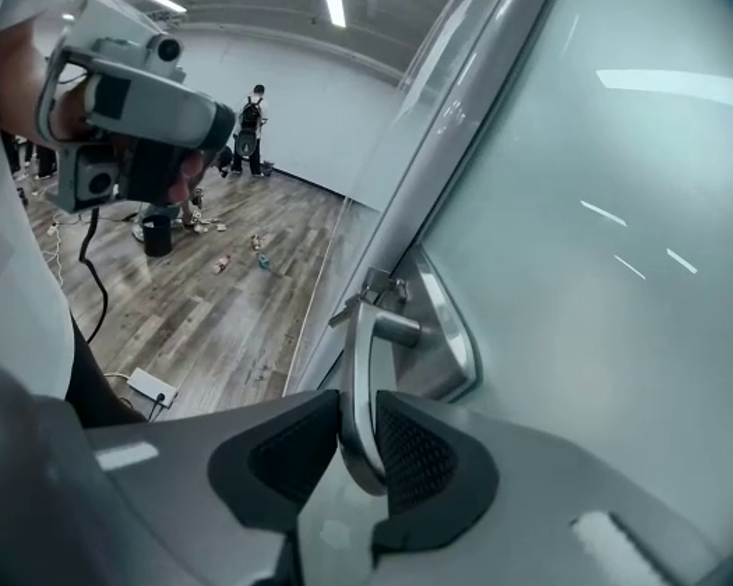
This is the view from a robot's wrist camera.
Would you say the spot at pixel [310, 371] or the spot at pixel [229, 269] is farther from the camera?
The spot at pixel [229, 269].
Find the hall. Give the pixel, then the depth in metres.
[247, 131], 2.56 metres
